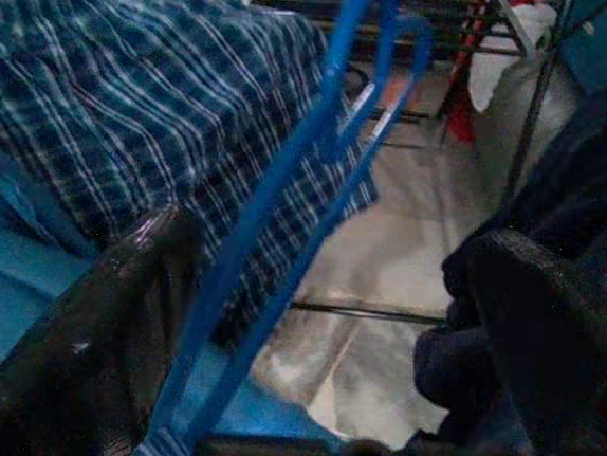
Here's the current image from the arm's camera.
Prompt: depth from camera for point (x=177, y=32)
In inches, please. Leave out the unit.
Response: 9.1

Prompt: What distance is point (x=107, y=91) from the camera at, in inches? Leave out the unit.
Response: 8.5

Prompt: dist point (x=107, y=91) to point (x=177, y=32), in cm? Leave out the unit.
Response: 5.0

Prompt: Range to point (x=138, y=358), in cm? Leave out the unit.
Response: 6.8

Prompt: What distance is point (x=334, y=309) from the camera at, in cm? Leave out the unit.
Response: 93.7

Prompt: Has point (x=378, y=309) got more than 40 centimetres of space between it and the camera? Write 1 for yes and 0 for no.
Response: 1

